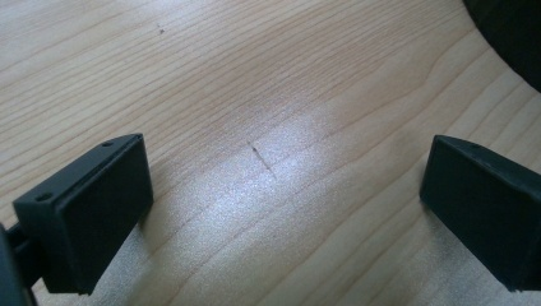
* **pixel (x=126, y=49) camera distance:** 11.7 centimetres
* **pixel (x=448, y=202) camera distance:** 7.6 centimetres
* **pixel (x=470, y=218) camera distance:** 7.0 centimetres
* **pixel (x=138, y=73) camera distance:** 11.2 centimetres
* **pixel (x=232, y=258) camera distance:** 8.7 centimetres
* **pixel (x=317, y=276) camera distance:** 8.6 centimetres
